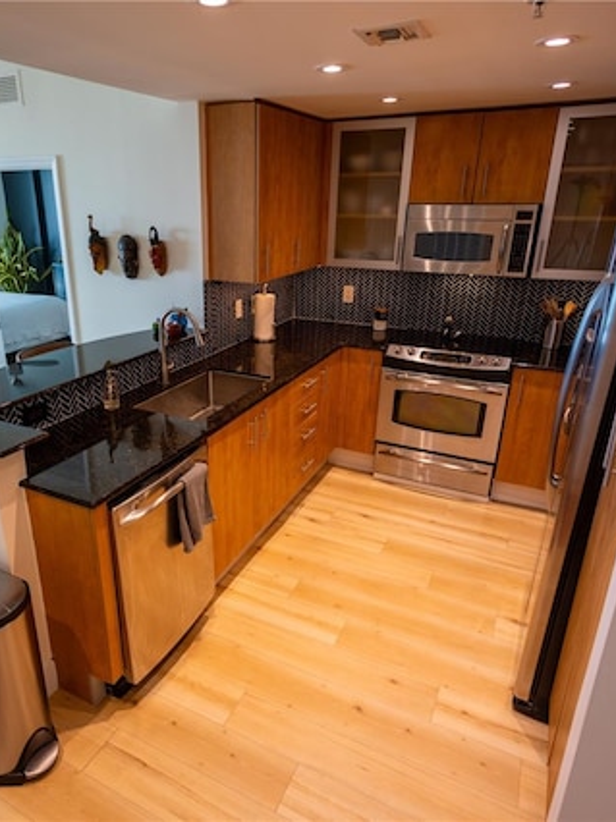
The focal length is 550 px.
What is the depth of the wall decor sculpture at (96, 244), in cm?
366.2
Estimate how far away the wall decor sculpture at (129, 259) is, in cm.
355.4
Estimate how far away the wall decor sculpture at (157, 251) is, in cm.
340.6
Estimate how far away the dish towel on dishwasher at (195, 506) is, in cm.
217.8
